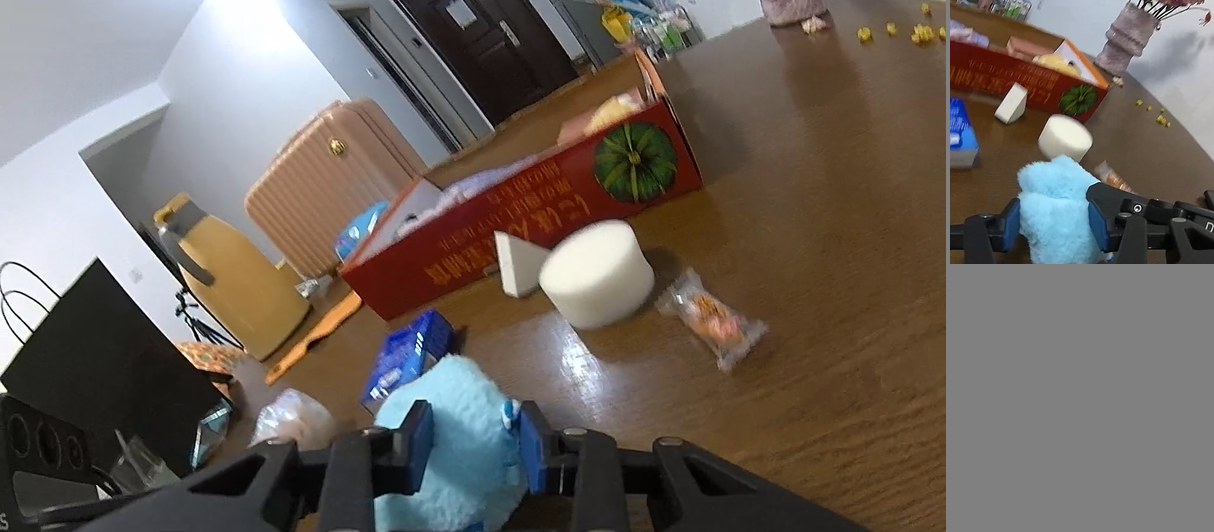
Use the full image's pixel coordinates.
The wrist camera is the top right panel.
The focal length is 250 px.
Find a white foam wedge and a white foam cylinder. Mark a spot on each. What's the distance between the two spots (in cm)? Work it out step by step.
White foam wedge: at (1011, 104), depth ≈ 29.2 cm
White foam cylinder: at (1066, 138), depth ≈ 27.8 cm
Gap in the image plane ≈ 7.6 cm
Depth gap = 29.2 − 27.8 = 1.4 cm
Distance = √(gap in the image plane² + depth gap²) = √(7.6² + 1.4²) = 7.7 cm
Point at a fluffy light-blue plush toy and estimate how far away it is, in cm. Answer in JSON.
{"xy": [1051, 178], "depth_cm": 16.3}
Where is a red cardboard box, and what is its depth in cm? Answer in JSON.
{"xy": [978, 68], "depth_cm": 28.6}
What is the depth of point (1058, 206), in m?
0.143
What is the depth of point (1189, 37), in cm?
74.5
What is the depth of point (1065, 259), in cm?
13.4
